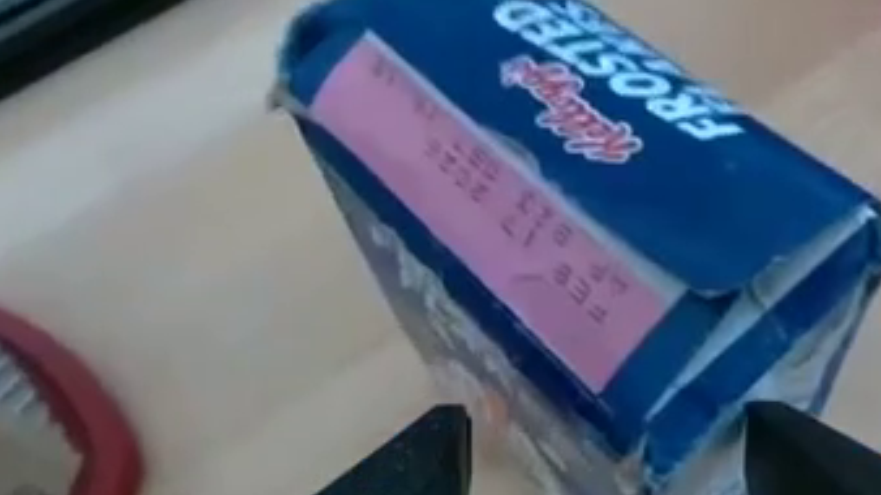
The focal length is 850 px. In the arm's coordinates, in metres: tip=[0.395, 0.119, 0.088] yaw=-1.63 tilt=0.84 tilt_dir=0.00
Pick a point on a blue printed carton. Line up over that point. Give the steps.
Blue printed carton: at (632, 259)
Going straight down, the gripper lands at: (604, 431)
Error right in the picture ≈ 0.003 m
Error up in the picture ≈ 0.010 m
Picture right, in the arm's axes = (cos(yaw), sin(yaw)) = (cos(-1.63), sin(-1.63)) = (-0.059, -0.998)
Picture up, in the arm's axes = (-sin(yaw), cos(yaw)) = (0.998, -0.059)
Move = error right × picture right + error up × picture up = 0.003 × (-0.059, -0.998) + 0.010 × (0.998, -0.059) = (0.010, -0.004) m
Goal = tip + move = (0.395, 0.119) + (0.010, -0.004) = (0.405, 0.115) m
Length of the move = √(0.010² + (-0.004)²) = 0.011 m
Lined up to begin with (within 0.02 m)? 0.011 < 0.02, so yes
